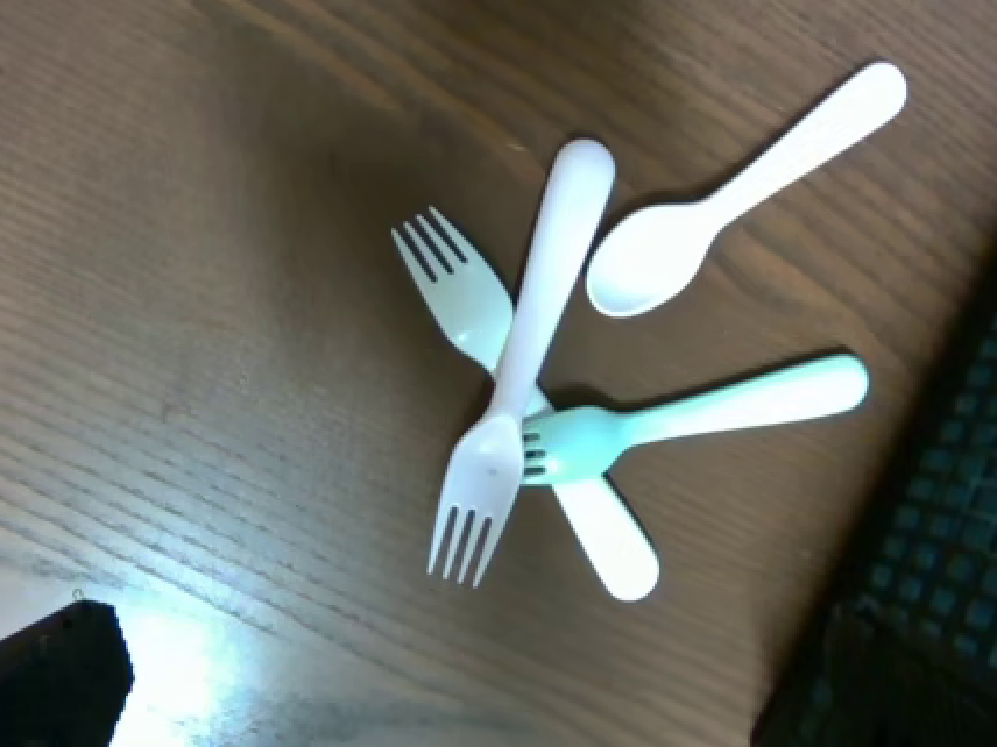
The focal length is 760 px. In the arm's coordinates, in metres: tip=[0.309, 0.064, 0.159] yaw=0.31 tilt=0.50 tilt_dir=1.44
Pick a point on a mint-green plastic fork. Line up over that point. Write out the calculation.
Mint-green plastic fork: at (581, 438)
Where the gripper would land: (351, 470)
Gap right in the picture ≈ 0.078 m
Gap up in the picture ≈ 0.012 m
Picture right, in the arm's axes = (cos(yaw), sin(yaw)) = (cos(0.31), sin(0.31)) = (0.952, 0.305)
Picture up, in the arm's axes = (-sin(yaw), cos(yaw)) = (-0.305, 0.952)
Move = gap right * picture right + gap up * picture up = 0.078 * (0.952, 0.305) + 0.012 * (-0.305, 0.952) = (0.071, 0.035) m
New position = tip + move = (0.309, 0.064) + (0.071, 0.035) = (0.380, 0.099) m
Length of the move = sqrt(0.071^2 + 0.035^2) = 0.079 m
Lined up already (within 0.02 m)? 0.079 >= 0.02, so no
